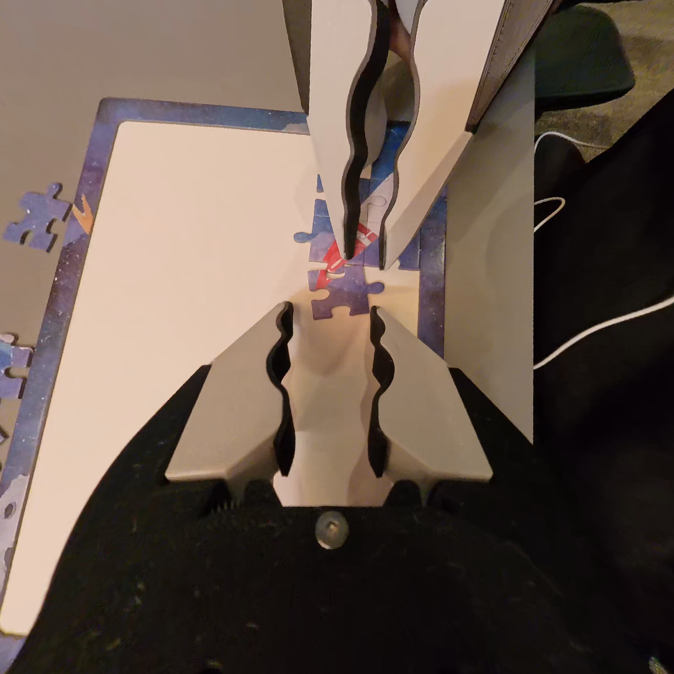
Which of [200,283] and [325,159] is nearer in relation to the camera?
[325,159]

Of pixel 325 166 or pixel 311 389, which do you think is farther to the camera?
pixel 311 389

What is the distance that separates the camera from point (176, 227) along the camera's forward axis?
0.16m

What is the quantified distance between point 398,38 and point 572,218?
13.3 centimetres

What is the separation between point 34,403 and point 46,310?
0.162 ft

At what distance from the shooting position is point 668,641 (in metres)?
0.15

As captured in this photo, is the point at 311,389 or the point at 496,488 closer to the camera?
the point at 496,488

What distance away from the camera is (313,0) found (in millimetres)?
101

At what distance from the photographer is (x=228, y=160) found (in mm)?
169

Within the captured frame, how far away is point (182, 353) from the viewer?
15.0cm

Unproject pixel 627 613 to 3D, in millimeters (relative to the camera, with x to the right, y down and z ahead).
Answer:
(157, 149, 153)

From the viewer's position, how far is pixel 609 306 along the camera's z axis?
0.455 feet

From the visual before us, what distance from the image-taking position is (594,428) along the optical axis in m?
0.14

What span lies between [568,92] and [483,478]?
349 millimetres

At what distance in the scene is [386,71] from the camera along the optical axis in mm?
181

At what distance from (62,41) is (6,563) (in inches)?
11.91

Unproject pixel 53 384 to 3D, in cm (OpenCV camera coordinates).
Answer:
(-14.8, 2.5, 14.7)

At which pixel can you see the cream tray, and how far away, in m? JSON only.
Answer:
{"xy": [189, 255], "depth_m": 0.160}
